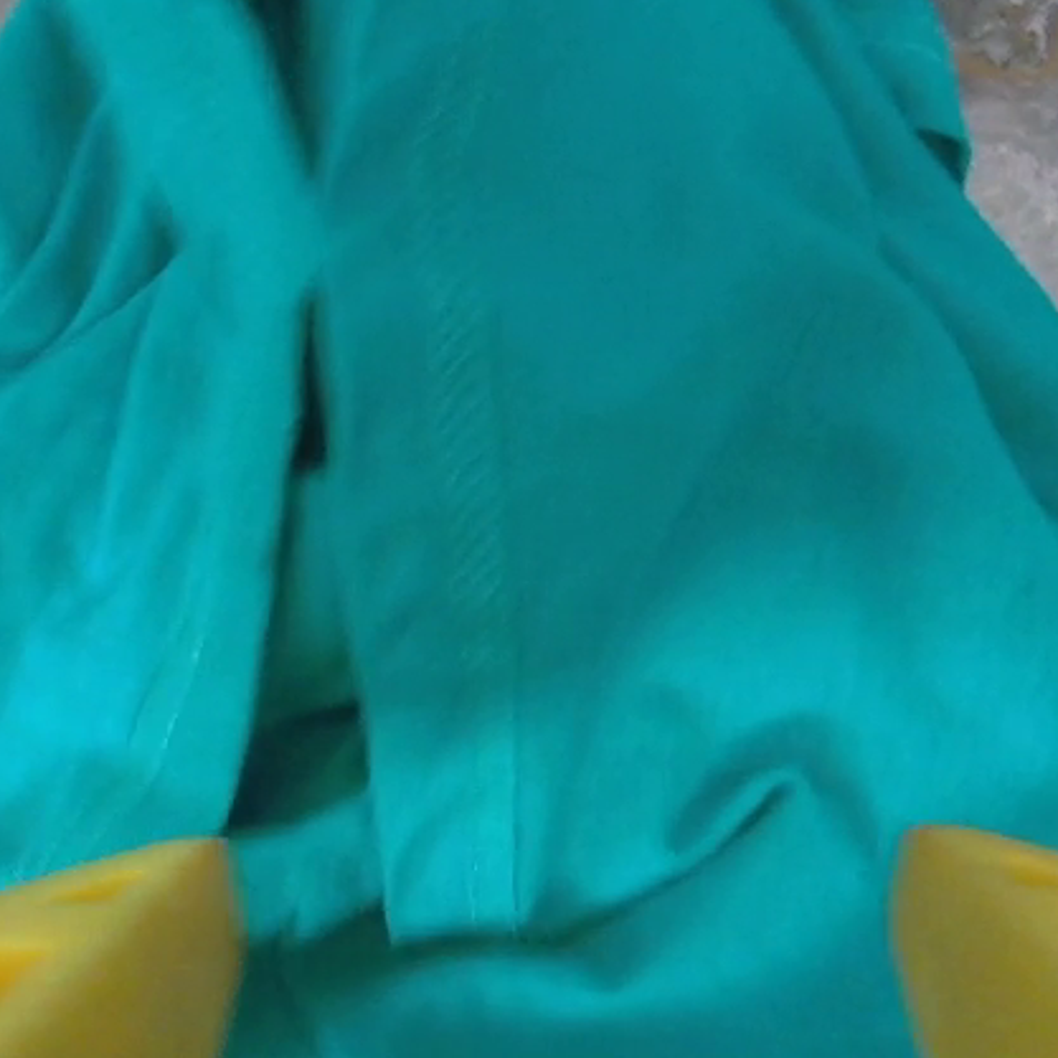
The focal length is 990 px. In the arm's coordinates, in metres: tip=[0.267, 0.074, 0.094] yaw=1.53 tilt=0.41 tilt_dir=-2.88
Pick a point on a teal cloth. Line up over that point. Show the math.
Teal cloth: pixel (731, 544)
Where the gripper would land: (606, 750)
Error right in the picture ≈ 0.018 m
Error up in the picture ≈ 0.029 m
Picture right, in the arm's axes = (cos(yaw), sin(yaw)) = (cos(1.53), sin(1.53)) = (0.041, 0.999)
Picture up, in the arm's axes = (-sin(yaw), cos(yaw)) = (-0.999, 0.041)
Move = error right × picture right + error up × picture up = 0.018 × (0.041, 0.999) + 0.029 × (-0.999, 0.041) = (-0.028, 0.019) m
Goal = tip + move = (0.267, 0.074) + (-0.028, 0.019) = (0.239, 0.093) m
Length of the move = √((-0.028)² + 0.019²) = 0.034 m
Lined up before the move (within 0.02 m)? 0.034 ≥ 0.02, so no
